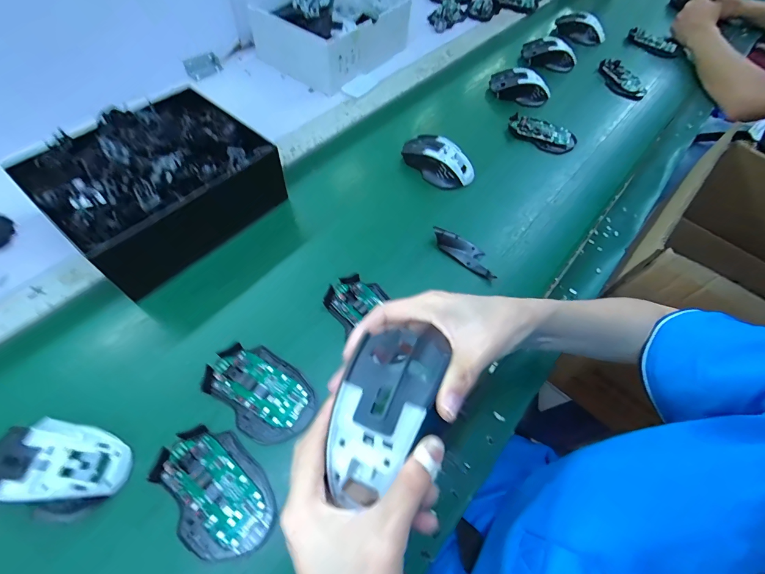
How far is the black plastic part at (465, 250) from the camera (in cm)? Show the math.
Endpoints: (434, 233), (497, 277)
Physical size ≈ 9.9 cm
Size in pixels = √((497 − 434)² + (277 − 233)²) = 77 px
Focal length ≈ 350 px
Distance from the camera = focal length × physical size ÷ size in pixels = 350 × 9.9 ÷ 77 = 45.0 cm
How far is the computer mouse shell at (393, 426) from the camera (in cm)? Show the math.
Endpoints: (390, 328), (380, 499)
Physical size ≈ 10.4 cm
Size in pixels = √((390 − 380)² + (499 − 328)²) = 171 px
Distance from the camera = focal length × physical size ÷ size in pixels = 350 × 10.4 ÷ 171 = 21.3 cm
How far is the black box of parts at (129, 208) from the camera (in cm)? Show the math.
Endpoints: (68, 239), (239, 120)
Physical size ≈ 25.4 cm
Size in pixels = √((239 − 68)² + (239 − 120)²) = 208 px
Distance from the camera = focal length × physical size ÷ size in pixels = 350 × 25.4 ÷ 208 = 42.7 cm
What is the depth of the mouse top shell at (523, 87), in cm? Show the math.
Endpoints: (490, 78), (550, 95)
Physical size ≈ 11.6 cm
Size in pixels = √((550 − 490)² + (95 − 78)²) = 62 px
Distance from the camera = focal length × physical size ÷ size in pixels = 350 × 11.6 ÷ 62 = 65.5 cm
